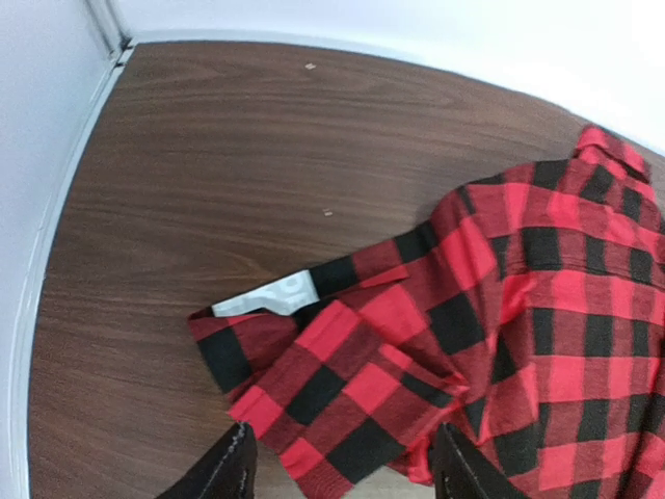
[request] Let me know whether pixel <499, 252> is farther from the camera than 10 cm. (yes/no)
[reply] Yes.
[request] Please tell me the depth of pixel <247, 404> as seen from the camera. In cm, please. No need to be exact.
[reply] Pixel <247, 404> has a depth from the camera of 20 cm.
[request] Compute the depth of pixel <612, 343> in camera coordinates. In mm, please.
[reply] The range from the camera to pixel <612, 343> is 258 mm.
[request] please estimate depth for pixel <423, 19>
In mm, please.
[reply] In this image, the depth of pixel <423, 19> is roughly 297 mm.
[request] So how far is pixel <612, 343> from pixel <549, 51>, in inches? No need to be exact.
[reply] The direct distance between pixel <612, 343> and pixel <549, 51> works out to 13 in.
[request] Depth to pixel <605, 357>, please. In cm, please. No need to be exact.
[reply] The z-distance from the camera to pixel <605, 357> is 25 cm.
